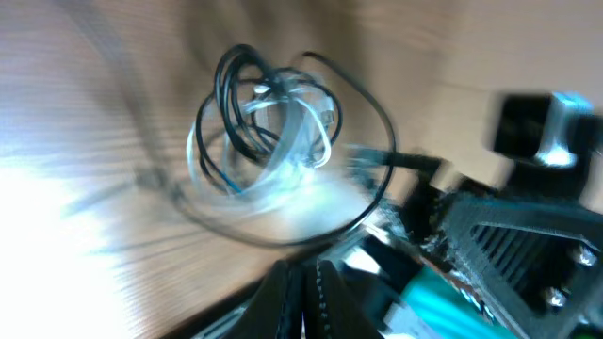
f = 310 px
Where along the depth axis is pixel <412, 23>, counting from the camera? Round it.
0.62 metres.
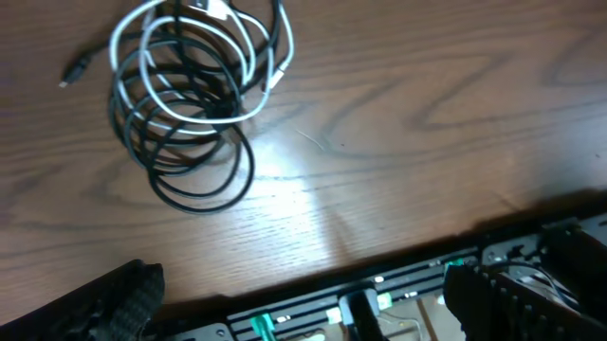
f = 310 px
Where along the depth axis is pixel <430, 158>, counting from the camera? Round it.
0.32 metres.
